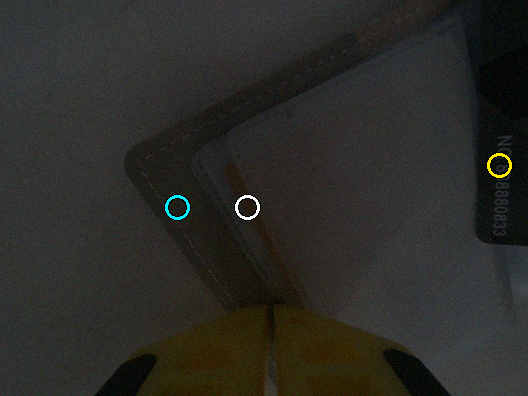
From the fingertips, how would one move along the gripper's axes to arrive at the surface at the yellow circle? Right: 2.4 inches, up: 1.7 inches and forward: 0.4 inches
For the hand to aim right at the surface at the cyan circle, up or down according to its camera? Up
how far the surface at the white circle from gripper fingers 1.5 inches
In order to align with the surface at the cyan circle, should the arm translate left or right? Left
